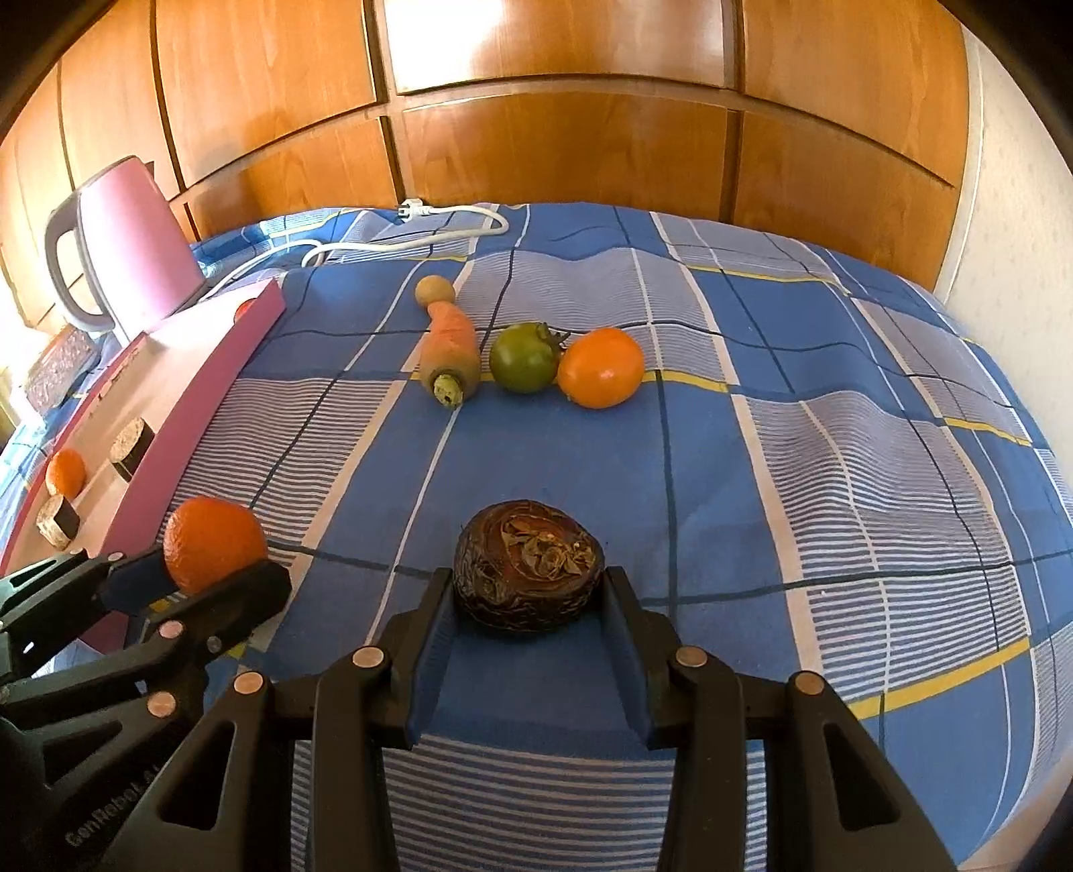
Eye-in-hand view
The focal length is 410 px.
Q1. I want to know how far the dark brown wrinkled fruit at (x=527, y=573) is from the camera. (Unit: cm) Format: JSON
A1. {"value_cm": 10}

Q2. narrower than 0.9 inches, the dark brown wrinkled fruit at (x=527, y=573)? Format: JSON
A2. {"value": false}

